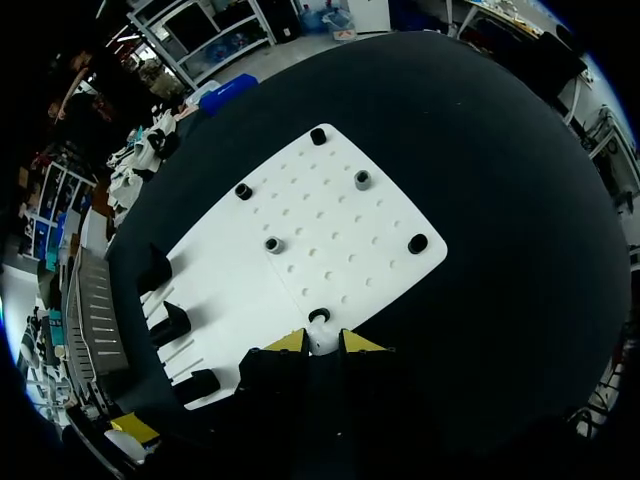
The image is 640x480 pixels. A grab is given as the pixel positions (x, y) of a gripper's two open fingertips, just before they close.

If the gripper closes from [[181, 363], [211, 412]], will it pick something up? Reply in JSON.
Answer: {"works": true}

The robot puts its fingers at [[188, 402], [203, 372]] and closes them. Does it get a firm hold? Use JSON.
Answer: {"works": false, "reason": "finger_hits_object"}

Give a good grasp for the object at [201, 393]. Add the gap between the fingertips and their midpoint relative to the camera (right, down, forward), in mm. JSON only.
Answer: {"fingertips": [[191, 364], [215, 405]], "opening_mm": 44, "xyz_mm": [-112, 123, 141]}

